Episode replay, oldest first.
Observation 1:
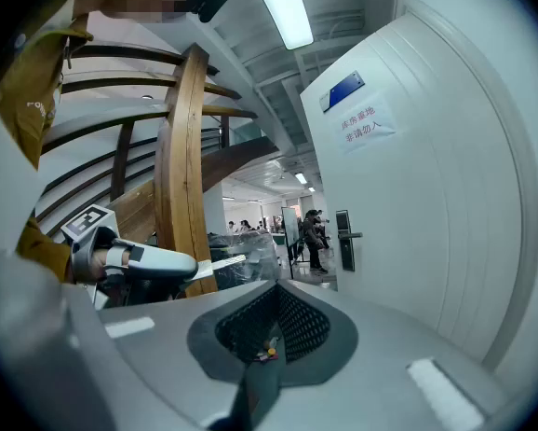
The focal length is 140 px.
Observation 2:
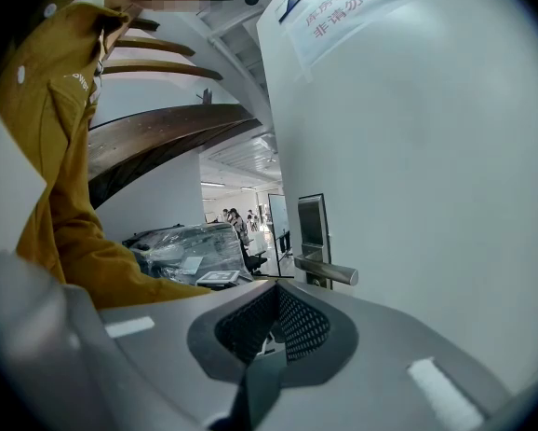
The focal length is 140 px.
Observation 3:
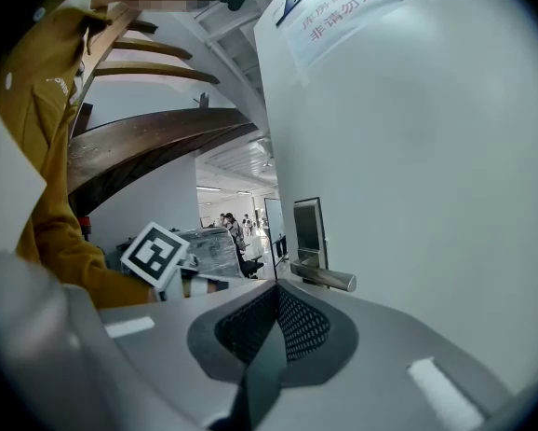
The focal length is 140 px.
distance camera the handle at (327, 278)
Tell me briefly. That's 0.20 meters.
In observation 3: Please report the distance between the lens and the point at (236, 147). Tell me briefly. I'd say 2.05 meters.
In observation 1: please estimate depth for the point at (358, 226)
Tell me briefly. It's roughly 0.63 meters from the lens.
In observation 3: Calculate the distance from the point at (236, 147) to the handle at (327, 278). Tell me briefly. It comes to 2.27 meters.
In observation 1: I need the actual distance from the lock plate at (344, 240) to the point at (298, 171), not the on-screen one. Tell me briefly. approx 2.84 meters
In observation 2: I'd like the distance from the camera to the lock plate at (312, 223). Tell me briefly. 0.27 meters.
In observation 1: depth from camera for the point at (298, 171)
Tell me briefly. It's roughly 3.26 meters from the lens.
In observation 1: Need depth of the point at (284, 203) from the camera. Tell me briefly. 4.56 meters or so.
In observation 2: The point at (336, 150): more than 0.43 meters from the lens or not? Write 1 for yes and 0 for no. 0
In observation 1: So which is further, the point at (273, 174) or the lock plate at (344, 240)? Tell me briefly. It's the point at (273, 174).
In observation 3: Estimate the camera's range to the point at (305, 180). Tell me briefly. Around 0.27 meters.
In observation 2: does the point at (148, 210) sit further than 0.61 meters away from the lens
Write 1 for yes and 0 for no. 1
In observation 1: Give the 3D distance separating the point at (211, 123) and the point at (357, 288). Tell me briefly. Around 3.42 meters.
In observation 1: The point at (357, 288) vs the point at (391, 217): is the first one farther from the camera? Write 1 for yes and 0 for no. 1
